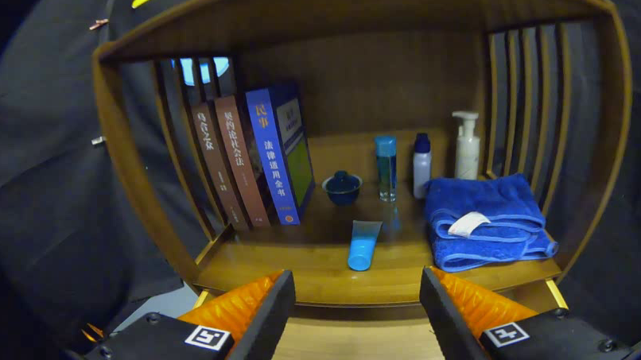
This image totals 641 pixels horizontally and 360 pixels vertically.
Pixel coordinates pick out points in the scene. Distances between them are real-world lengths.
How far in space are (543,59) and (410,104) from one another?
11.67 inches

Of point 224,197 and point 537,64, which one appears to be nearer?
point 537,64

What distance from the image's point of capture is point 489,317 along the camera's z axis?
2.97 inches

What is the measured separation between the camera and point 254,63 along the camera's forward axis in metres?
0.508

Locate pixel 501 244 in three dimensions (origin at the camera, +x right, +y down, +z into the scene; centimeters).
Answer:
(23.0, 9.9, 26.9)

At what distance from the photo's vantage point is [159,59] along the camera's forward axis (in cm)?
30.5

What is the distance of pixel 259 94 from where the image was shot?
1.199 ft

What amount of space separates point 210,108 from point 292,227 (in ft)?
0.914

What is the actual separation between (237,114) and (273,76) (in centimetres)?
19.9

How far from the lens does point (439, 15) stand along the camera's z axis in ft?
0.922

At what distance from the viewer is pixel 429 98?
0.477 metres

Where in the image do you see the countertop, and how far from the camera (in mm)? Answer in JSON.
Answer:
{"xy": [320, 258], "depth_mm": 384}

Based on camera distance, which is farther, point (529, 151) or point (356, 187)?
point (356, 187)

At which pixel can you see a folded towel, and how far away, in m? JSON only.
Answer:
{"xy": [486, 218], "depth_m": 0.280}

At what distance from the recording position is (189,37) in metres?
0.267

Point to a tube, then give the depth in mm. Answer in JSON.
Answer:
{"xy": [363, 246], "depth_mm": 376}

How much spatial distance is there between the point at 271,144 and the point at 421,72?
0.335 meters

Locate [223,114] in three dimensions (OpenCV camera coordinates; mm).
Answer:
(-156, -116, 379)

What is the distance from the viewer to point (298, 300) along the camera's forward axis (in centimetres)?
31.1
